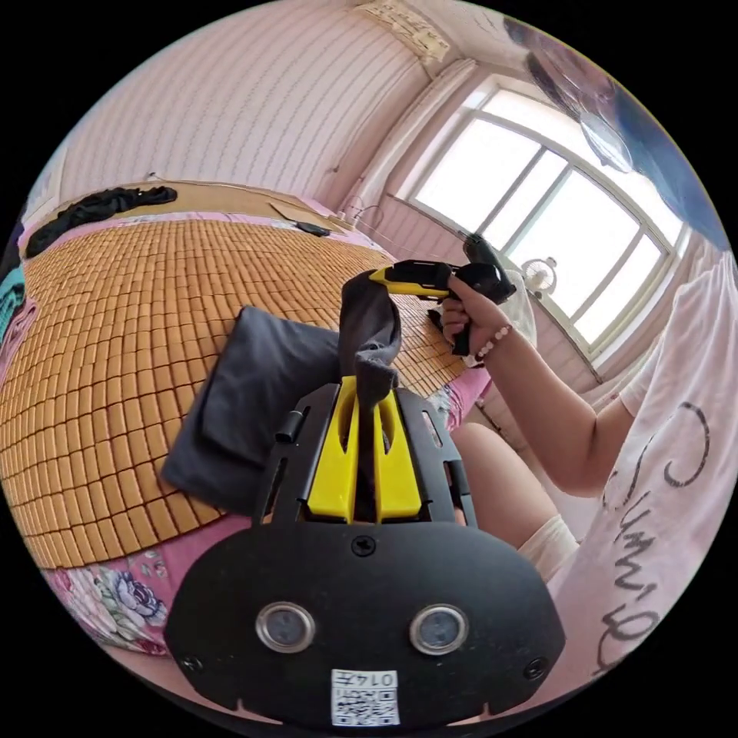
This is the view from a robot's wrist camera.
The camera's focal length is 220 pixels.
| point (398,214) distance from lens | 158.8 centimeters. |
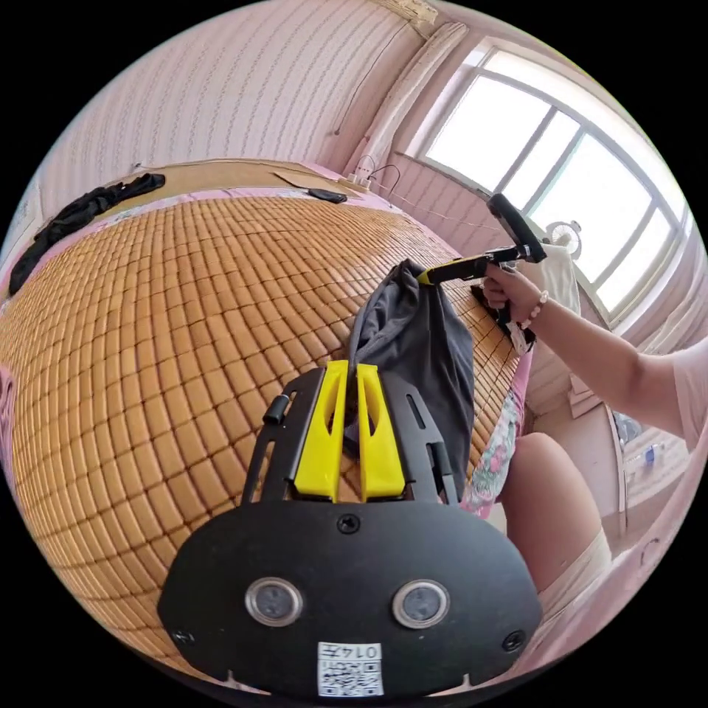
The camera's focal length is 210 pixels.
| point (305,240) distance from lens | 38.4 centimeters. |
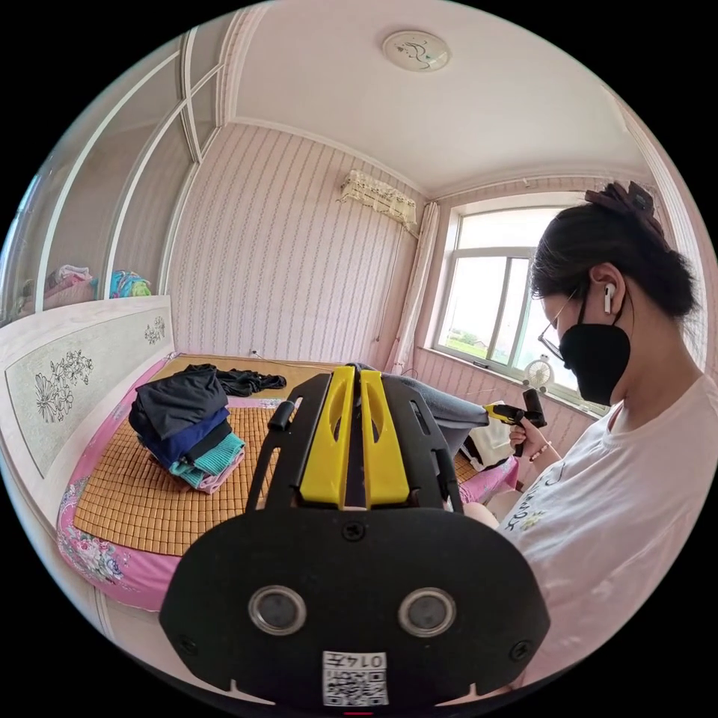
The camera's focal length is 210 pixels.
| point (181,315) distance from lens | 144.9 centimeters. |
